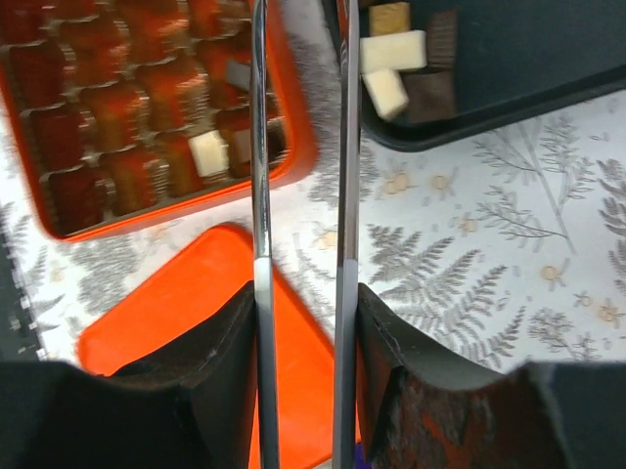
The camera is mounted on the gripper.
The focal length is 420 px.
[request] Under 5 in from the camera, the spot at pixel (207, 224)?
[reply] no
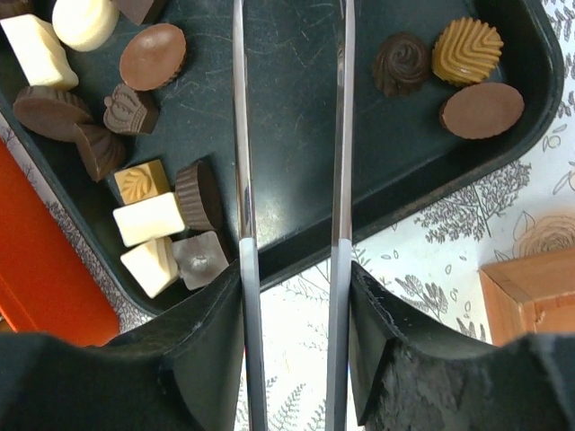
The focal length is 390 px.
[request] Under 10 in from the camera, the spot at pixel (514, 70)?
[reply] yes
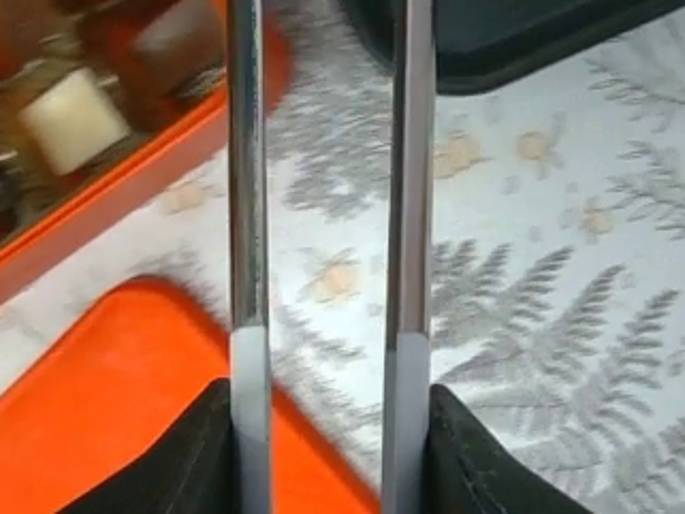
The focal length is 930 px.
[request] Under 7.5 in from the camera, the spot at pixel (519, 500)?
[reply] yes
